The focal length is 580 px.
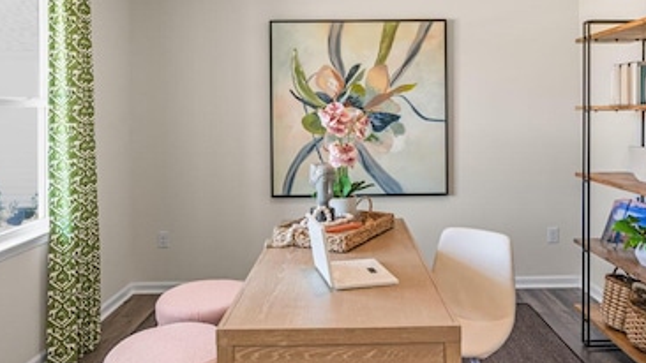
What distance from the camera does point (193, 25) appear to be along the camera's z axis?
443 centimetres

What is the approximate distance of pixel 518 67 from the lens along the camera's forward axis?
4.31 m

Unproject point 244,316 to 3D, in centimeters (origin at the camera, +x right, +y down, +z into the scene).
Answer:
(-22, 39, 171)

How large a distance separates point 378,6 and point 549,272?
2.43 metres

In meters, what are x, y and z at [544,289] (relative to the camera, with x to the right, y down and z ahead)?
(1.69, 0.83, 4.33)

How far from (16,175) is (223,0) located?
1.97 meters

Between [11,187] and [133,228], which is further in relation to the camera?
[133,228]

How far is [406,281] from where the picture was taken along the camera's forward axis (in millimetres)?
1992

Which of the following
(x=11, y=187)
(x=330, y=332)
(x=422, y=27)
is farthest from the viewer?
(x=422, y=27)

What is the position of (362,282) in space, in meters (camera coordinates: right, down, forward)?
(0.14, 0.33, 1.93)

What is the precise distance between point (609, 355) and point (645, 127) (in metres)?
1.34

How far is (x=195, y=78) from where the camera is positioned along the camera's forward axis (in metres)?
4.45

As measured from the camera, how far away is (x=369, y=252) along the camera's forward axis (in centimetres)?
241

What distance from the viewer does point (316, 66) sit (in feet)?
14.3

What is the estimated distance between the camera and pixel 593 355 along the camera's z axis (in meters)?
3.15

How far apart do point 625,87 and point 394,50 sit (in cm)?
178

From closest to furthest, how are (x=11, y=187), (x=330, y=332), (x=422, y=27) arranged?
(x=330, y=332), (x=11, y=187), (x=422, y=27)

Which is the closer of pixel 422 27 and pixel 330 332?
pixel 330 332

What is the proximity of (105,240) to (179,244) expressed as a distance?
0.63m

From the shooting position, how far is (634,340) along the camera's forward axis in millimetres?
2900

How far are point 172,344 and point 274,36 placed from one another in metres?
2.70

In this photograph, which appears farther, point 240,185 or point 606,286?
point 240,185

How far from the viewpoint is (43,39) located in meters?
3.37
